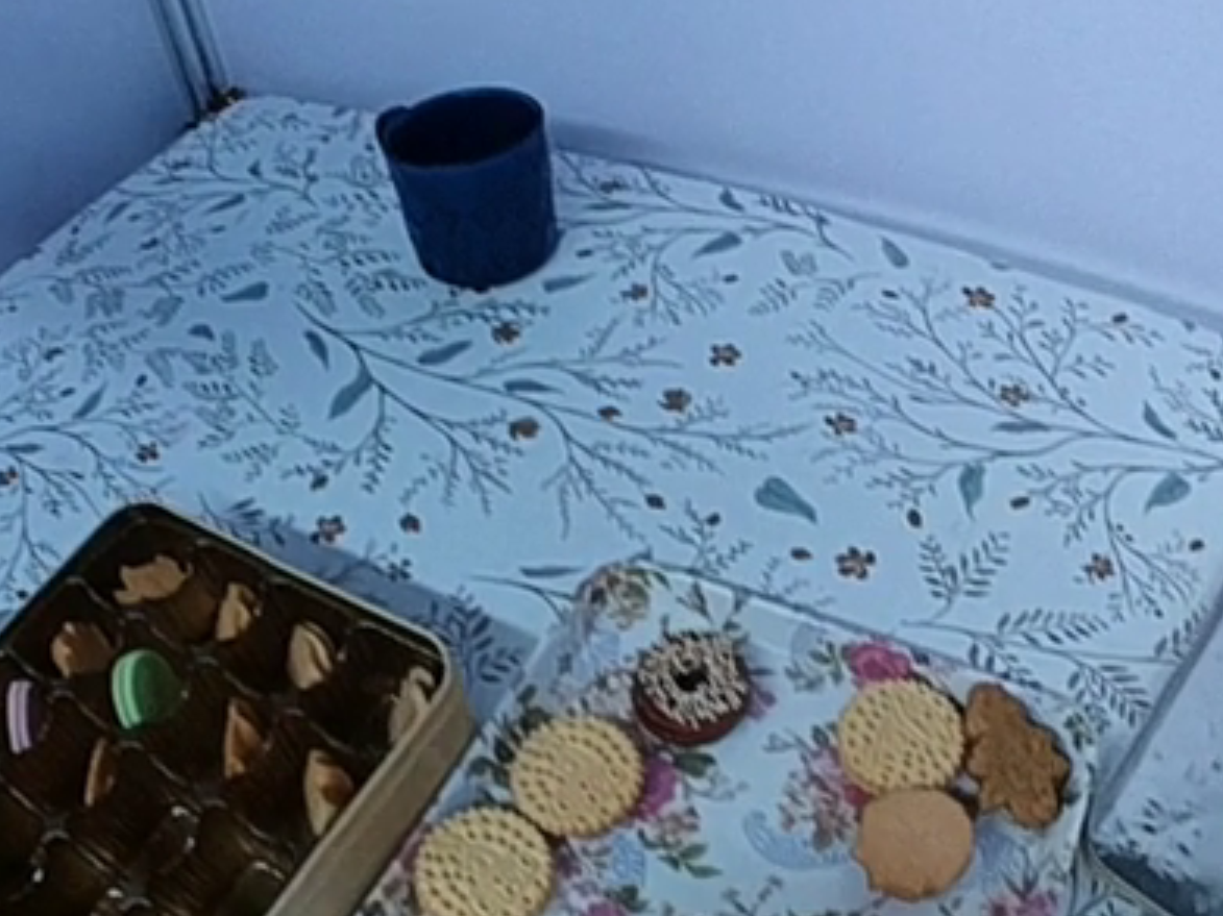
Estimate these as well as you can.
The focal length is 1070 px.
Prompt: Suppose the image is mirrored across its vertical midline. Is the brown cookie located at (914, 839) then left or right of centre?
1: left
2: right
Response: 1: left

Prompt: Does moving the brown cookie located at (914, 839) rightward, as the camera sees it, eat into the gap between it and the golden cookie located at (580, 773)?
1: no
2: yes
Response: 1: no

